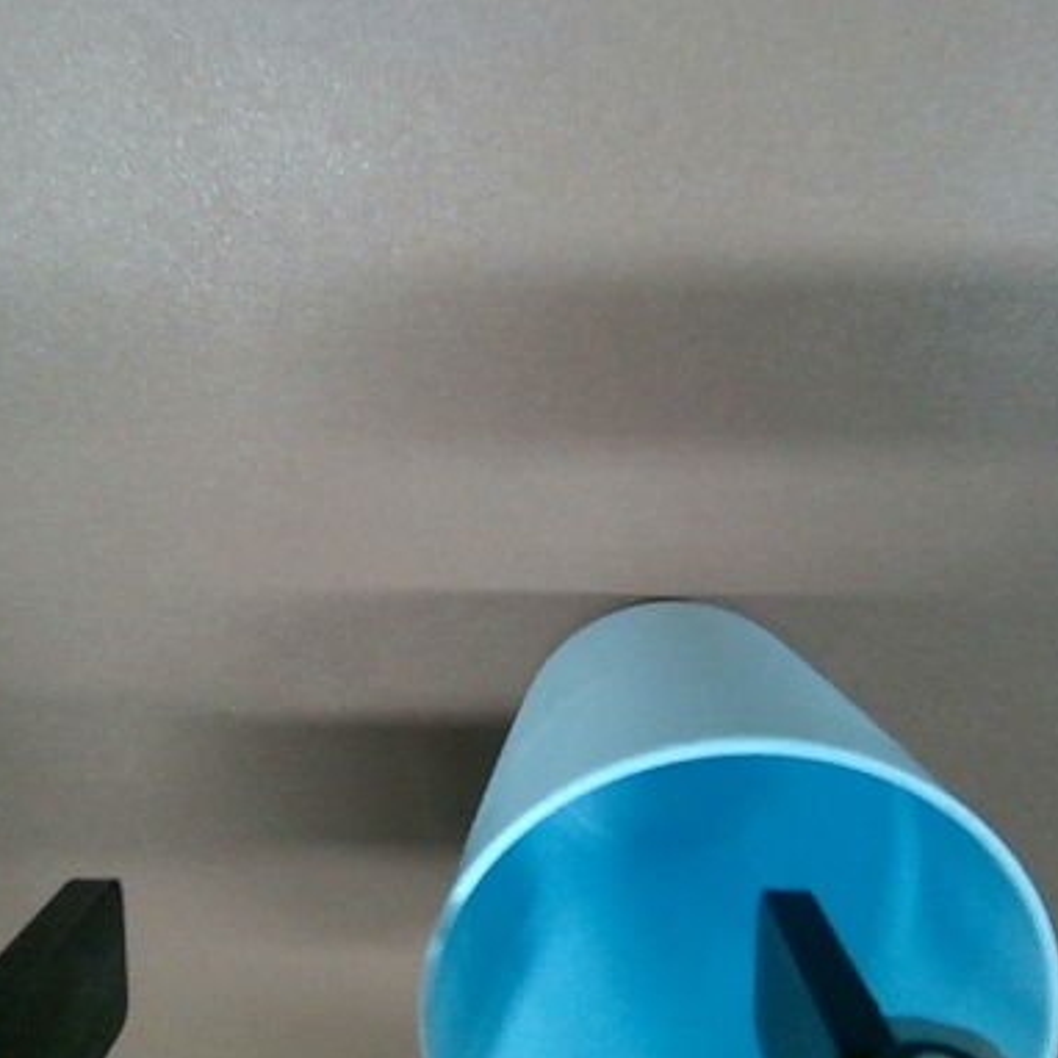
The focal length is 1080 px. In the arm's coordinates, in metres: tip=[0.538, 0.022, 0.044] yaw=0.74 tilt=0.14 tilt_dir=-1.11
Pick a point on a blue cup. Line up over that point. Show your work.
Blue cup: at (560, 992)
Where the gripper would land: (442, 946)
Offset right in the picture ≈ 0.018 m
Offset up in the picture ≈ -0.013 m
Picture right, in the arm's axes = (cos(yaw), sin(yaw)) = (cos(0.74), sin(0.74)) = (0.738, 0.674)
Picture up, in the arm's axes = (-sin(yaw), cos(yaw)) = (-0.674, 0.738)
Move = offset right · picture right + offset up · picture up = 0.018 · (0.738, 0.674) + (-0.013) · (-0.674, 0.738) = (0.022, 0.003) m
Target = tip + move = (0.538, 0.022) + (0.022, 0.003) = (0.560, 0.025) m
Length of the move = √(0.022² + 0.003²) = 0.022 m
Lined up already (within 0.02 m)? 0.022 ≥ 0.02, so no
